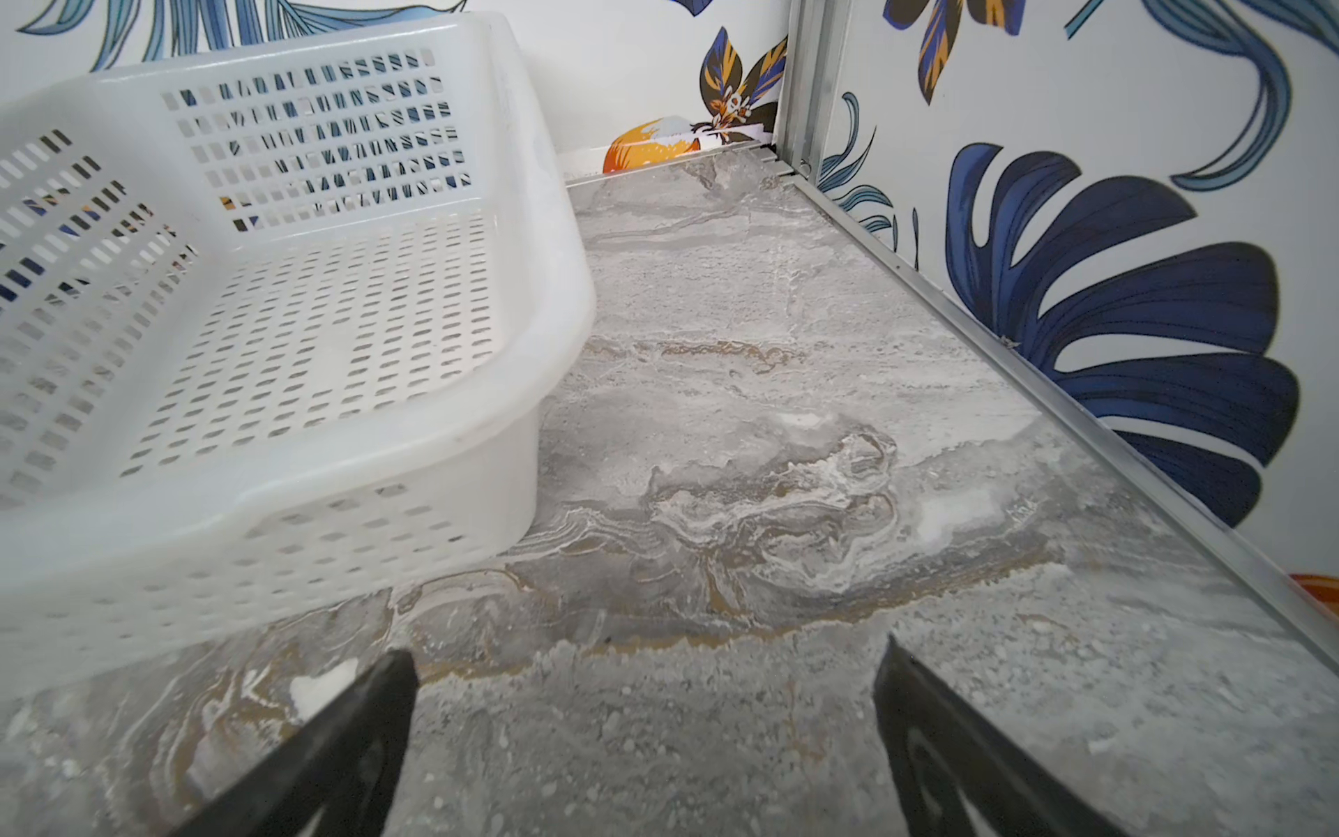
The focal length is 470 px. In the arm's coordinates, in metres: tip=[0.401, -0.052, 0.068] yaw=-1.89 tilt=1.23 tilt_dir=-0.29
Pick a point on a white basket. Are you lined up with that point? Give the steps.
White basket: pixel (300, 298)
Where the gripper would land if it went straight down: (665, 746)
Offset right in the image ≈ -0.232 m
Offset up in the image ≈ 0.226 m
Image right, in the arm's axes = (cos(yaw), sin(yaw)) = (cos(-1.89), sin(-1.89)) = (-0.314, -0.949)
Image up, in the arm's axes = (-sin(yaw), cos(yaw)) = (0.949, -0.314)
Move = offset right × image right + offset up × image up = -0.232 × (-0.314, -0.949) + 0.226 × (0.949, -0.314) = (0.287, 0.149) m
Target = tip + move = (0.401, -0.052) + (0.287, 0.149) = (0.688, 0.097) m
Length of the move = √(0.287² + 0.149²) = 0.323 m
Lined up (within 0.02 m)? 0.323 ≥ 0.02, so no
